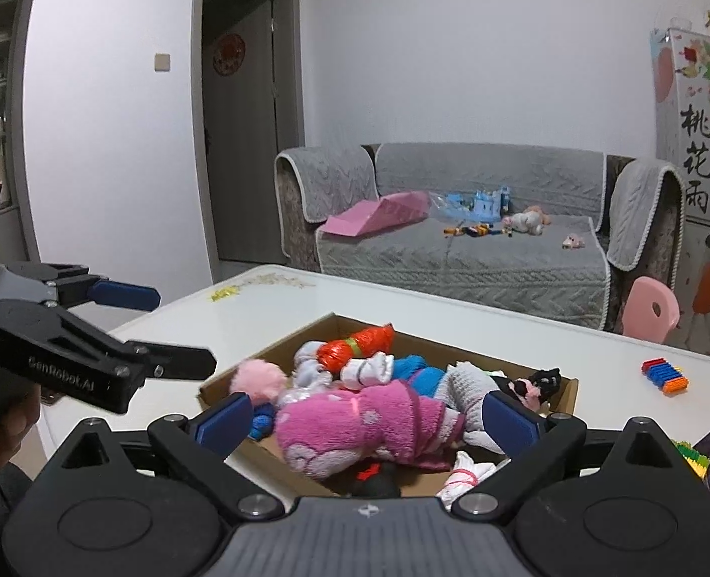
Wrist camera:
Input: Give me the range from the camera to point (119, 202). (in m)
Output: 1.362 m.
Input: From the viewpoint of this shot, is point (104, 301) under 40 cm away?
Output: Yep.
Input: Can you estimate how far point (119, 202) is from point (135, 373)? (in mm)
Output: 1597 mm.
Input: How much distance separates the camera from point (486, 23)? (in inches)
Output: 57.7 in.
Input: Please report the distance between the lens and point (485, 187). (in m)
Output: 1.631 m.
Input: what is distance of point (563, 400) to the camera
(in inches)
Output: 12.6 in.
